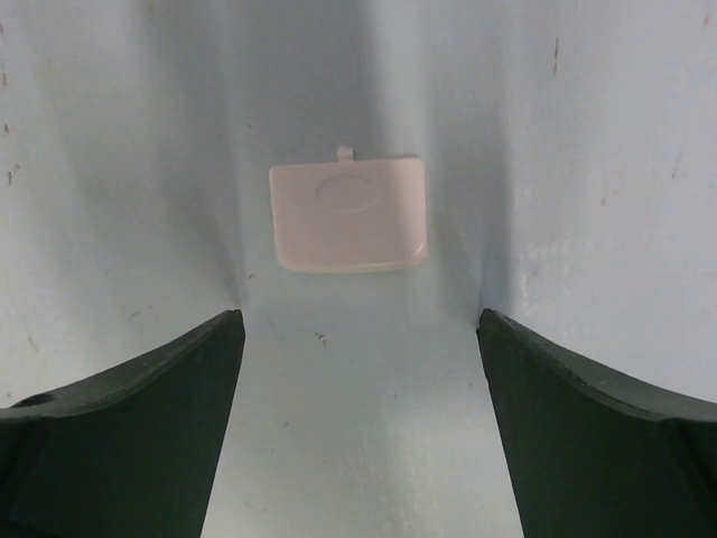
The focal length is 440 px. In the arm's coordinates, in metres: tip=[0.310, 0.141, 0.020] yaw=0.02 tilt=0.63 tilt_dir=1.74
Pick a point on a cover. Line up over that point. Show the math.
Cover: at (350, 215)
Where the gripper would land: (362, 314)
Gap right in the image ~ -0.003 m
Gap up in the image ~ 0.036 m
Image right, in the arm's axes = (cos(yaw), sin(yaw)) = (cos(0.02), sin(0.02)) = (1.000, 0.020)
Image up, in the arm's axes = (-sin(yaw), cos(yaw)) = (-0.020, 1.000)
Move = gap right * image right + gap up * image up = -0.003 * (1.000, 0.020) + 0.036 * (-0.020, 1.000) = (-0.004, 0.036) m
Goal = tip + move = (0.310, 0.141) + (-0.004, 0.036) = (0.306, 0.177) m
Distance to move = sqrt((-0.004)**2 + 0.036**2) = 0.036 m
Lined up already (within 0.02 m)? 0.036 >= 0.02, so no
